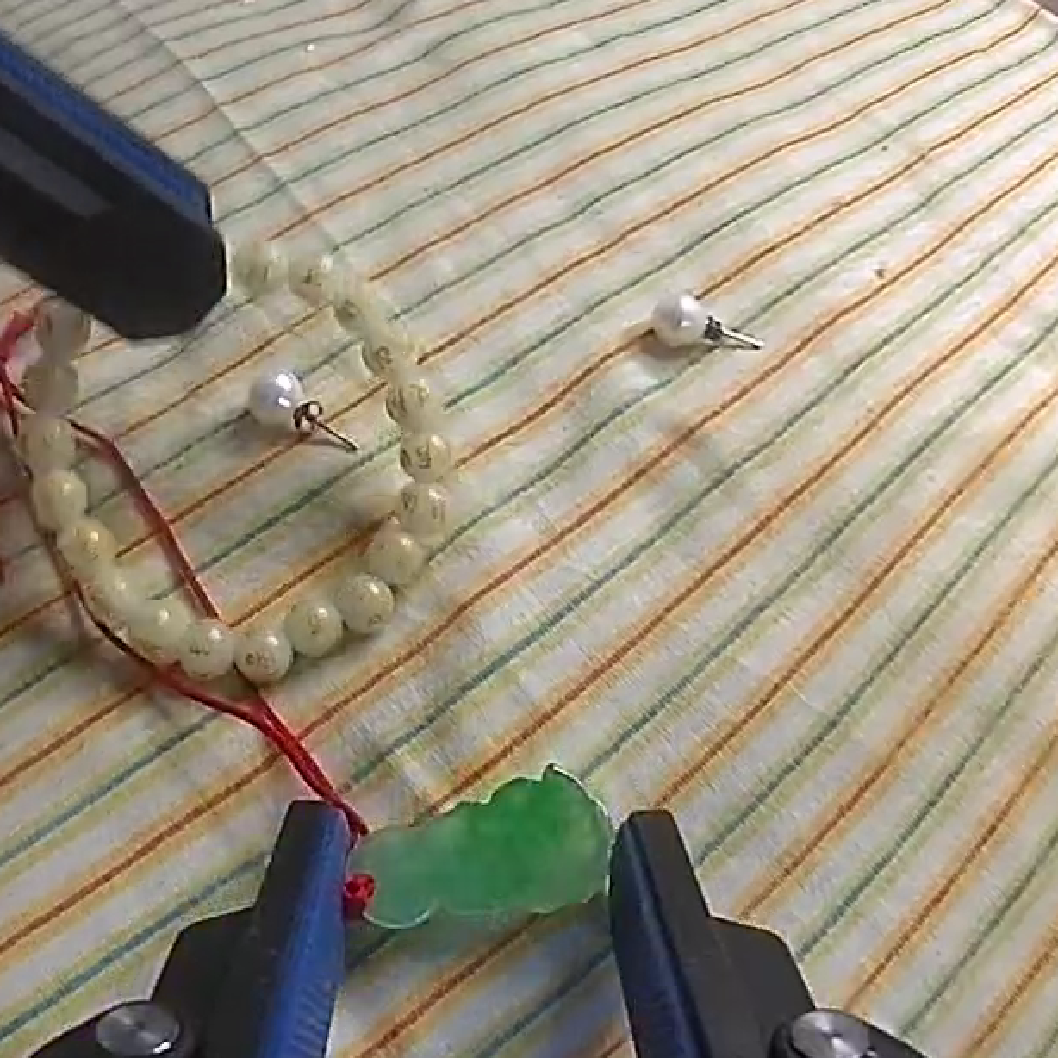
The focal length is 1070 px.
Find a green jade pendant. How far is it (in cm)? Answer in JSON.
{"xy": [493, 872], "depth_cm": 12.0}
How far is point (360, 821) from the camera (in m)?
0.129
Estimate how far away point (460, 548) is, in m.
0.149
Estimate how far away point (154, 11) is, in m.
0.213
